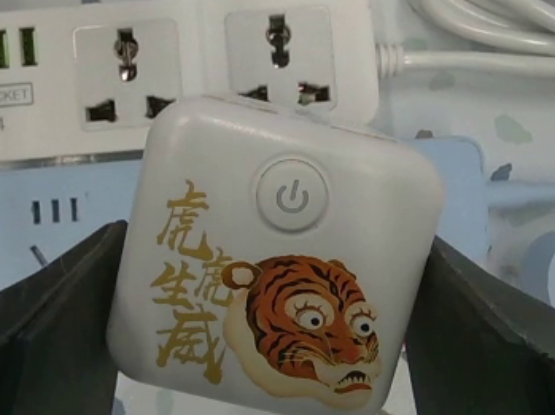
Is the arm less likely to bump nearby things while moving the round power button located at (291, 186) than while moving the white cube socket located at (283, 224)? yes
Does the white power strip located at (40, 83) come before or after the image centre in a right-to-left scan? after
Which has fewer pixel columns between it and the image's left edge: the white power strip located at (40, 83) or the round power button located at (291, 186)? the white power strip
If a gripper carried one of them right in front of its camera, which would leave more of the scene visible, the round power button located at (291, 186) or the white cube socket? the round power button
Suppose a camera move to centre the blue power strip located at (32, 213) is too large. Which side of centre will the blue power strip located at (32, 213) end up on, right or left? right
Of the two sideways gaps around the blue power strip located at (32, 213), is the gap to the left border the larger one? no
